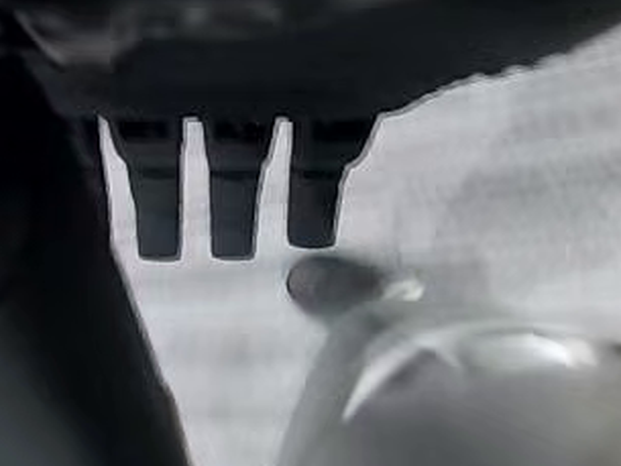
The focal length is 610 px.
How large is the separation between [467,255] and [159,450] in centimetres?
54.2

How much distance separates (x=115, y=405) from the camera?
0.217 ft

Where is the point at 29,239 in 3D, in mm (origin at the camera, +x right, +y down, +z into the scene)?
(-27, 0, 55)

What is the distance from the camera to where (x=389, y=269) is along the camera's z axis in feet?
1.976

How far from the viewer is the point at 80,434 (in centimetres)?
6.3

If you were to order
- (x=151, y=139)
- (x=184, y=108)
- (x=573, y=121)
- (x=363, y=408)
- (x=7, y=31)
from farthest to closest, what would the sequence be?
(x=573, y=121) > (x=363, y=408) > (x=151, y=139) > (x=184, y=108) > (x=7, y=31)

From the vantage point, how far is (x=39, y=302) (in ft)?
0.185

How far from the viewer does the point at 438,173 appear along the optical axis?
0.602m

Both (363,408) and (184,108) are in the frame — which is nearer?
(184,108)

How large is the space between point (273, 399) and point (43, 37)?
578mm

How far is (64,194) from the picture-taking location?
0.059m

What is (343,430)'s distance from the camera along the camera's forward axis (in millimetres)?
182

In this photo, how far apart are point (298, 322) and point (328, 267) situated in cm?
6.1

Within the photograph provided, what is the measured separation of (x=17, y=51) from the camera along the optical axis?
0.184 feet

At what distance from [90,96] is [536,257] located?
1.836 ft

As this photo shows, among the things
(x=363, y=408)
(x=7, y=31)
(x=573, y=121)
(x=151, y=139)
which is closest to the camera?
(x=7, y=31)

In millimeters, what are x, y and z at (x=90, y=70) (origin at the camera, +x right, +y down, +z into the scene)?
(-23, -18, 63)

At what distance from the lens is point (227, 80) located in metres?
0.071

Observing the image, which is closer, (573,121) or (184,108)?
(184,108)

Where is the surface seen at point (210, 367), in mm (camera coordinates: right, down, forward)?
(-102, 138, 622)

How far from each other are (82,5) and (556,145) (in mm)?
580

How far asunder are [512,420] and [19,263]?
0.141 m

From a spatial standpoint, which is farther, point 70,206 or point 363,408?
point 363,408
